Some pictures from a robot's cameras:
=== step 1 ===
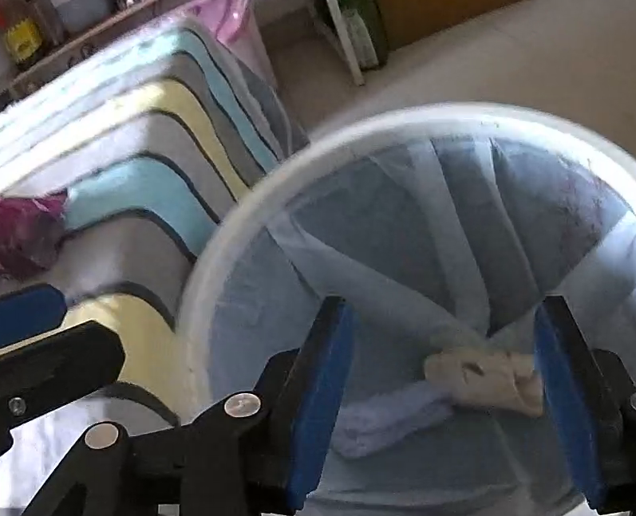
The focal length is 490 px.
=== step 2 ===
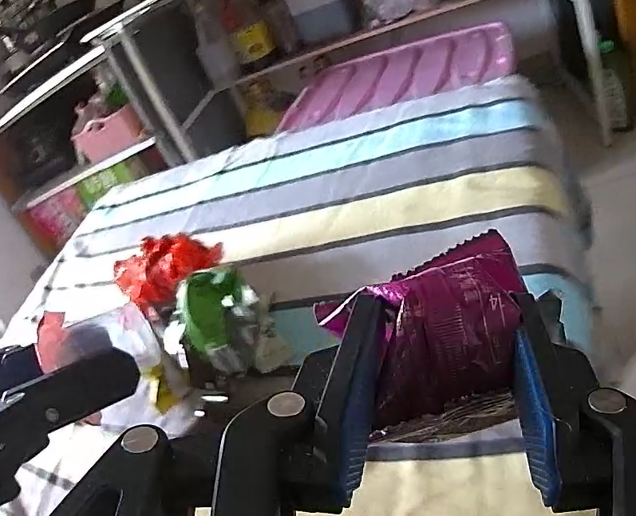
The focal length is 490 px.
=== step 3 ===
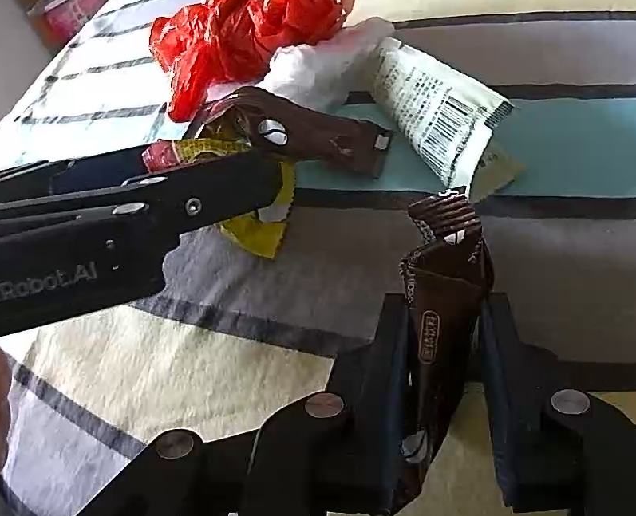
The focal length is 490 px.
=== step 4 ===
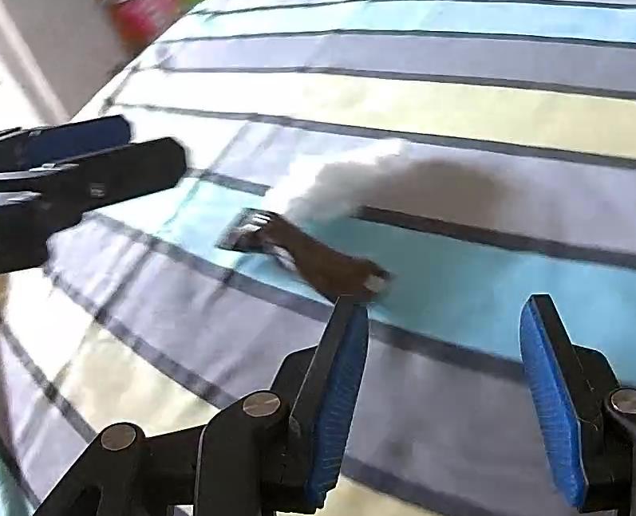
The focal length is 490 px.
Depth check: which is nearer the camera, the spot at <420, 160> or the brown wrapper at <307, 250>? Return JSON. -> {"answer": "brown wrapper at <307, 250>"}
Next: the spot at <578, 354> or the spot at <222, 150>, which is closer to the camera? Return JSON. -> {"answer": "spot at <578, 354>"}
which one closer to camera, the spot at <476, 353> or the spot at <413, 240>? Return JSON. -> {"answer": "spot at <476, 353>"}
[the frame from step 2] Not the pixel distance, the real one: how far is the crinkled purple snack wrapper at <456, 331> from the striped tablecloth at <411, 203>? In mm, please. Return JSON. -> {"answer_mm": 244}
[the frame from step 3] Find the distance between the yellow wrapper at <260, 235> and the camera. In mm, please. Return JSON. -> {"answer_mm": 165}
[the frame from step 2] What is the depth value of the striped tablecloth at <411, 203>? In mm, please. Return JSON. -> {"answer_mm": 340}
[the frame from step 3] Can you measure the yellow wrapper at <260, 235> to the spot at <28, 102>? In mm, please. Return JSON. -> {"answer_mm": 339}
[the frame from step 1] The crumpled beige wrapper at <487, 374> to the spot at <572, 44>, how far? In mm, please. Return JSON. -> {"answer_mm": 1025}
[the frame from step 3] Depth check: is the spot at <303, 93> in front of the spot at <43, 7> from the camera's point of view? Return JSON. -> {"answer": true}
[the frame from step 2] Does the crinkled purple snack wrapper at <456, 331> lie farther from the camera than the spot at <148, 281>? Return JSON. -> {"answer": false}
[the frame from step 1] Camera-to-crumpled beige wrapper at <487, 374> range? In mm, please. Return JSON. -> {"answer_mm": 338}
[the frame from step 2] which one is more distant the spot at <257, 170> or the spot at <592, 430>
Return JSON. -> {"answer": "spot at <257, 170>"}
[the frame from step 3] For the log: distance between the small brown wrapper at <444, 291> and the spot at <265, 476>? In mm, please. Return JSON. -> {"answer_mm": 66}
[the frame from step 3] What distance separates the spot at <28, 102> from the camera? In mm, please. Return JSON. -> {"answer_mm": 368}
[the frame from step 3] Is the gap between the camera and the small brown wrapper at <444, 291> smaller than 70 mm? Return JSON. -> {"answer": false}
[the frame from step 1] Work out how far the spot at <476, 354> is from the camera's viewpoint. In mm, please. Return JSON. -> {"answer_mm": 355}
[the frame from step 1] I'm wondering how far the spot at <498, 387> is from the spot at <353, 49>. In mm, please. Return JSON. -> {"answer_mm": 996}
